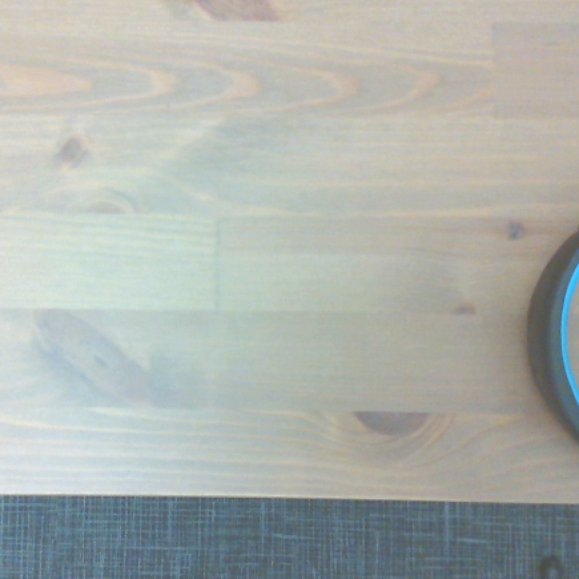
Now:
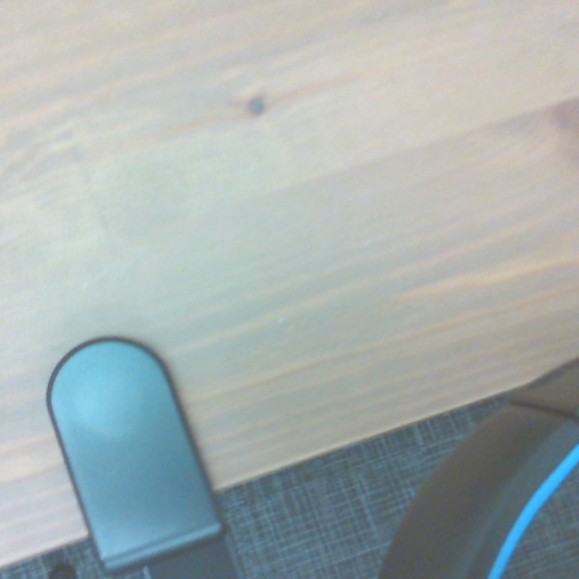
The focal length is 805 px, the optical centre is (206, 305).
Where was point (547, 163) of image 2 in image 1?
[21, 348]
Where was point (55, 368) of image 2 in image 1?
out of view
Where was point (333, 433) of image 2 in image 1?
out of view
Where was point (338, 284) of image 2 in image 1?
out of view
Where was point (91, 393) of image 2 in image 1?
out of view
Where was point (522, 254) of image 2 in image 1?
out of view
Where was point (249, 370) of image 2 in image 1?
out of view
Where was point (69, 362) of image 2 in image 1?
out of view
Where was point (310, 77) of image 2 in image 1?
out of view
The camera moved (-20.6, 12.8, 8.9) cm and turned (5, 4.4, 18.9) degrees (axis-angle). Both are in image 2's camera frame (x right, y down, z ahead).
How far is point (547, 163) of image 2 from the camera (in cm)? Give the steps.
Match in image 1: (21, 348)
Lens distortion: small
Corrected for the turn = (21, 348) rotated by (-5, -4.4, -18.9) degrees = (-10, 489)
Disparity in x = -10 − 547 = -557 px
Pixels from centre = -10 − 206 = -216 px
Depth = (focal length × move right − pixels from centre × move ahead) / disparity = (805 × (-20.6) − (-216) × 8.9) / (-557) = (-16583 − (-1922.4)) / (-557) = -14660.6 / (-557) = 26.3 cm
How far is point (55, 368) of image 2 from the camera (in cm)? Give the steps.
Match in image 1: out of view, so can't triangulate
Depth by eye ≈ 24.7 cm
